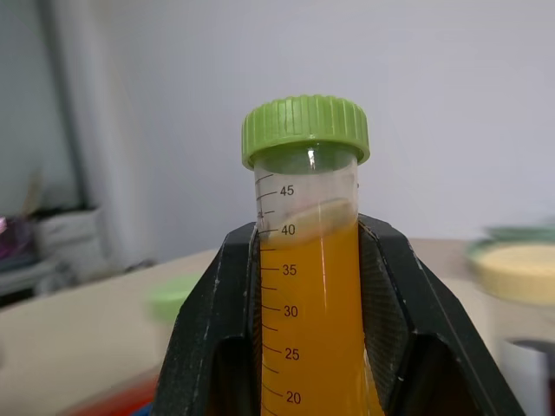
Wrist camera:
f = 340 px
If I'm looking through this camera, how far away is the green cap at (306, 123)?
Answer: 7.4 centimetres.
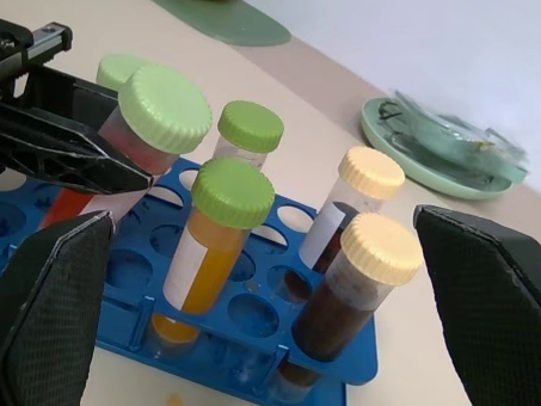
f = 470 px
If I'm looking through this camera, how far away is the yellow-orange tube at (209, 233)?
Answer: 20.1 centimetres.
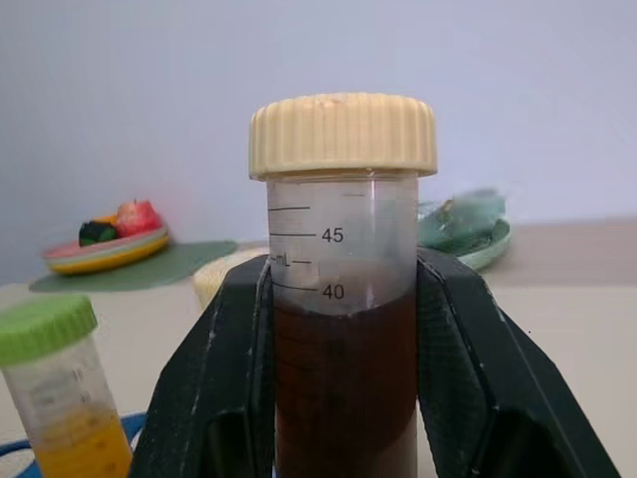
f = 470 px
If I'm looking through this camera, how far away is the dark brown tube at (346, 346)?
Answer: 7.8 centimetres.
